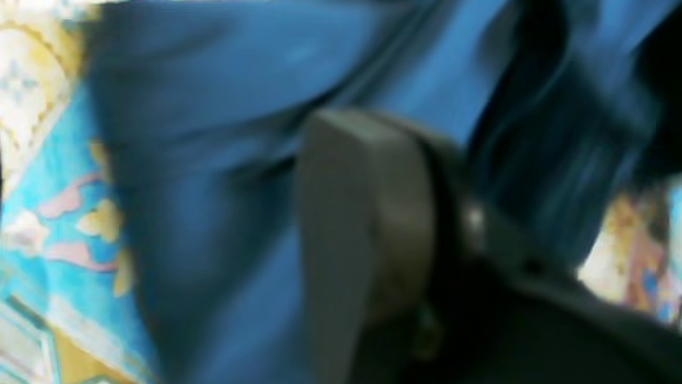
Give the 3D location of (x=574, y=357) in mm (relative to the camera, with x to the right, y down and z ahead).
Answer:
(22, 16, 75)

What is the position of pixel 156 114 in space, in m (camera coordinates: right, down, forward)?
(-0.057, -0.024, 0.211)

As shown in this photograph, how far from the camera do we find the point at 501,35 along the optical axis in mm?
329

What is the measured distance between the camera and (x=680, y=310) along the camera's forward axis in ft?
1.776

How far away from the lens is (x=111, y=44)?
20.8cm

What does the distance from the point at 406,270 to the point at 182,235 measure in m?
0.144

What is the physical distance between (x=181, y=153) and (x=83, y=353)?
0.223 feet

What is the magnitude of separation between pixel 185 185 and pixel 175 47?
0.141ft

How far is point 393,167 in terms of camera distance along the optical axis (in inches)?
3.51

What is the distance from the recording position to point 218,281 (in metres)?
0.224

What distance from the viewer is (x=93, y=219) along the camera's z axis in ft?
0.662

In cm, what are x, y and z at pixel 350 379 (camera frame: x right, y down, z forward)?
(0.1, 2.4, 9.3)

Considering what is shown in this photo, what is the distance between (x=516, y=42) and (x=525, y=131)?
0.134ft

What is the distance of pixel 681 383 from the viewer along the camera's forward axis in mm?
67

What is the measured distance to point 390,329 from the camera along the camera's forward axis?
0.089 meters

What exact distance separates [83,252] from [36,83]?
0.170ft

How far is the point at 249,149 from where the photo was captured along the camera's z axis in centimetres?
21.9

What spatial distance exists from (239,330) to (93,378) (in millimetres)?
51
